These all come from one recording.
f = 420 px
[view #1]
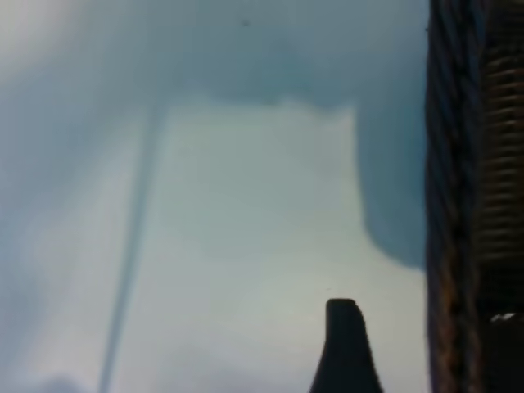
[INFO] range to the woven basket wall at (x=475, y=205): 22.1 cm.
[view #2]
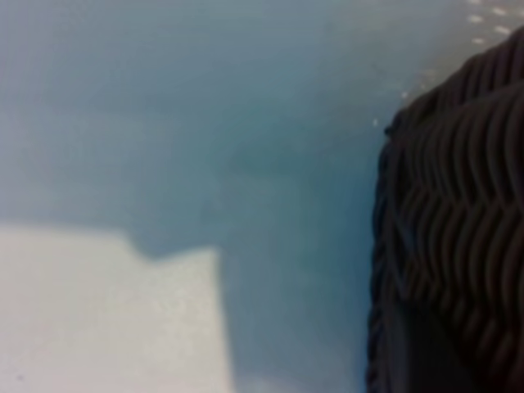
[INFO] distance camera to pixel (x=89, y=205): 11.8 cm.
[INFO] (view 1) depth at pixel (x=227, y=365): 24.8 cm.
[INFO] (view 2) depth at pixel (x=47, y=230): 11.6 cm.
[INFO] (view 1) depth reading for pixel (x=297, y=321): 24.1 cm.
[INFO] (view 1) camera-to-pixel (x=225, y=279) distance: 23.9 cm.
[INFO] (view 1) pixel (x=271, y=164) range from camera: 22.6 cm.
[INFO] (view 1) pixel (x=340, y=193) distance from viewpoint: 22.7 cm.
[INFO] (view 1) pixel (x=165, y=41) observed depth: 21.8 cm.
